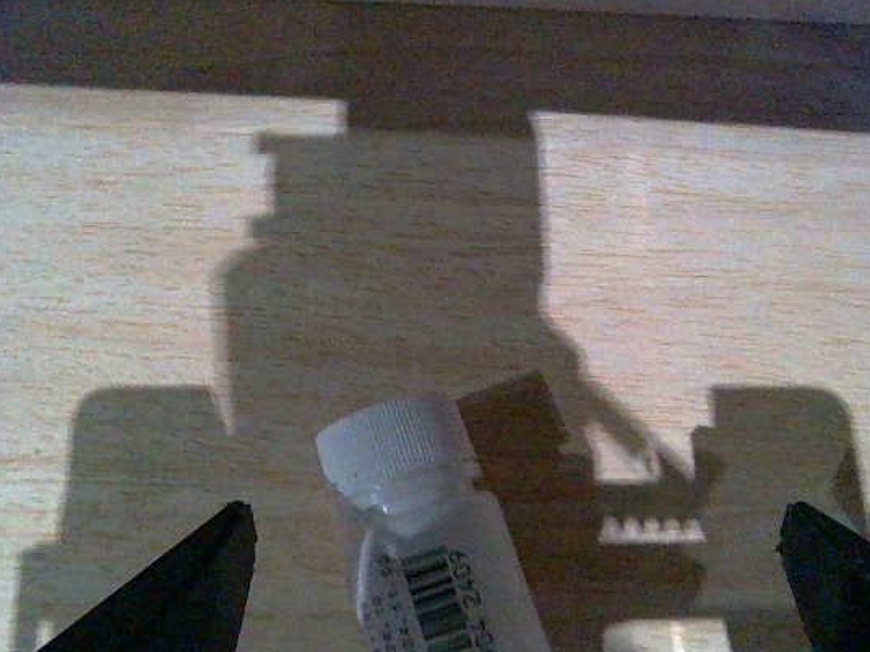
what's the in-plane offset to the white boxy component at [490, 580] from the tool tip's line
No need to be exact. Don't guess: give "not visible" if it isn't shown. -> not visible
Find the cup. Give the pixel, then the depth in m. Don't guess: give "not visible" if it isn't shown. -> not visible
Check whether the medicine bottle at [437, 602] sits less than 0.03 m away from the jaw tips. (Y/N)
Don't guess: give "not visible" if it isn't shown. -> Y
